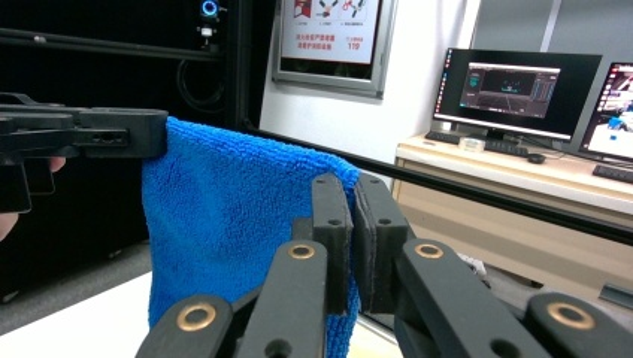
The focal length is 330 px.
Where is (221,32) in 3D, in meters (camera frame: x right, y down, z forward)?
(-0.425, -0.663, 1.459)

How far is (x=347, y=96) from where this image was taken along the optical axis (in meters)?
1.50

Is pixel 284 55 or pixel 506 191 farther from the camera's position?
pixel 284 55

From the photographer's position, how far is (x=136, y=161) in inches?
58.94

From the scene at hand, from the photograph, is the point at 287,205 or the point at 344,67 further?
the point at 344,67

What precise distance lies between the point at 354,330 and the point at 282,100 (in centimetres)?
137.7

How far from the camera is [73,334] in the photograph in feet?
1.53

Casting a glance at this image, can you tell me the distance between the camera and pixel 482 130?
67.31 inches

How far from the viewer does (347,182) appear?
3.97 inches

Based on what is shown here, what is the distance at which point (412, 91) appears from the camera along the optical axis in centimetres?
144.2

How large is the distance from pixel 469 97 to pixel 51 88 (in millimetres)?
1720

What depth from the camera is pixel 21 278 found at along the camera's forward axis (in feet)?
4.13

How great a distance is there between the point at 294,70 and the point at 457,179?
3.093 ft

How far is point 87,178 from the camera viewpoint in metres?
1.34

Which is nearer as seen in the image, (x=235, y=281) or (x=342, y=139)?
(x=235, y=281)

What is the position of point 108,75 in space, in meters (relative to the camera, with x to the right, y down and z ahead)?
(-0.772, -0.385, 1.198)

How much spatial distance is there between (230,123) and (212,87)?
207 mm

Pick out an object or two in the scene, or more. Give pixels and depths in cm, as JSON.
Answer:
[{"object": "cloth", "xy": [226, 217], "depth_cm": 16.6}]
